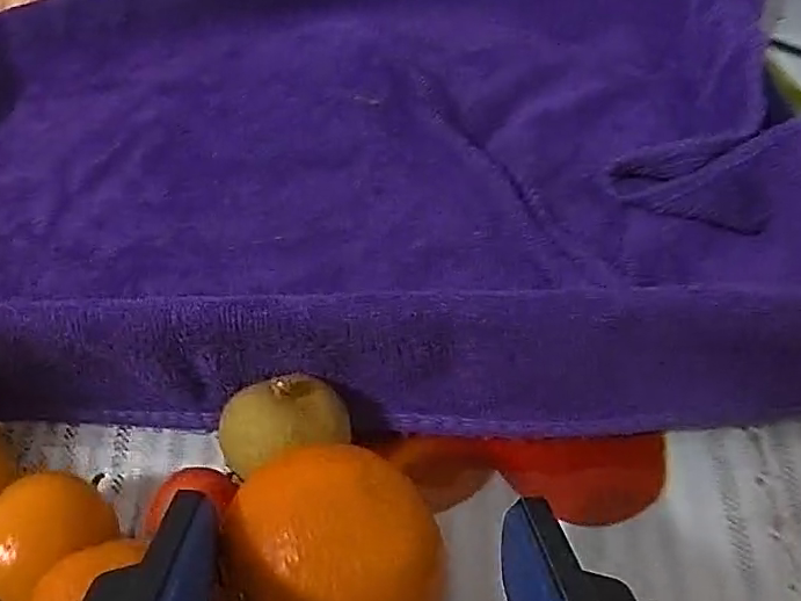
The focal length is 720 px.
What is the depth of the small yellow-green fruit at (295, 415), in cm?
15.0
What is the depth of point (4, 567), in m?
0.128
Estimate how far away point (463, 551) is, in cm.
14.1
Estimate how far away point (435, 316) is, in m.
0.135
